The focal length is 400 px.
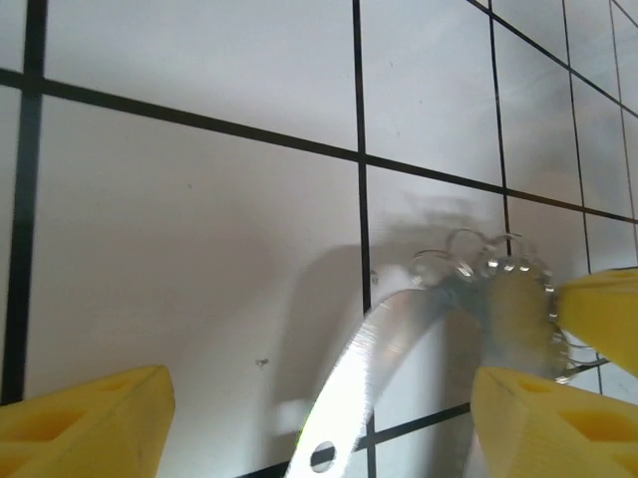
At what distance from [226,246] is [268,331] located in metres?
0.028

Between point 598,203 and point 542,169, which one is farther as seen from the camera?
point 598,203

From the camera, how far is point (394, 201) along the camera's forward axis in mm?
155

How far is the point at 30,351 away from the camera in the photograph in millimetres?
84

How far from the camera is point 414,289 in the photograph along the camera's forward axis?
15.6cm

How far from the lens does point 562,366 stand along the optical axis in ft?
0.535

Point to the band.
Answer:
(384, 349)

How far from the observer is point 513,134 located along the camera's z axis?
217mm

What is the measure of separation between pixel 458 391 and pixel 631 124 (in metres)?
0.326

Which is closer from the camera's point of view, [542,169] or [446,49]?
[446,49]

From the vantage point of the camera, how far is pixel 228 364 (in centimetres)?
10.9

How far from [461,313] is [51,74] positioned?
0.538 feet

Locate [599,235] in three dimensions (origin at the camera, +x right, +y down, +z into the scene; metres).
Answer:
(0.199, -0.004, 0.275)

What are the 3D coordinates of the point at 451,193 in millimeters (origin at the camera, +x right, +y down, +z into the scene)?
(60, -21, 177)

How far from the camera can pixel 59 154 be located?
9.0 centimetres

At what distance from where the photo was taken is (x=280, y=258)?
0.401 ft

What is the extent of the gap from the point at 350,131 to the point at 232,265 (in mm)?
67

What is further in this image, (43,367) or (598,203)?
(598,203)
